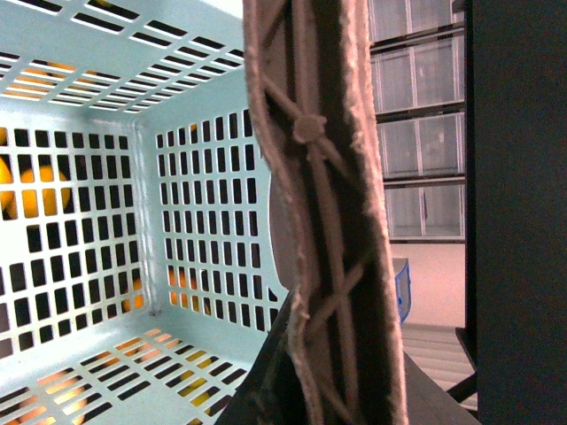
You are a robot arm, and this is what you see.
Q: Find the depth of the surface at (157, 99). Answer in millimetres. No need to be exact.
A: 300 mm.
Q: Find the depth of the basket at pixel (89, 222). Answer in millimetres. No need to be exact.
A: 316 mm.
Q: Find the depth of the surface at (140, 315). Answer in millimetres. No need to be exact.
A: 355 mm.
Q: Find the depth of the surface at (87, 389). Answer in millimetres. No need to be exact.
A: 271 mm.
Q: Find the depth of the surface at (113, 199). Answer in millimetres. No need to be exact.
A: 330 mm.
Q: Find the depth of the surface at (104, 297). Answer in millimetres. No need to be exact.
A: 325 mm.
Q: Find the depth of the surface at (43, 159). Answer in millimetres. No need to be exact.
A: 283 mm.
Q: How far would I have to move to get from the surface at (140, 315) to the basket at pixel (89, 222) in a straight line? Answer in millimetres. No need to be exact.
A: 106 mm.
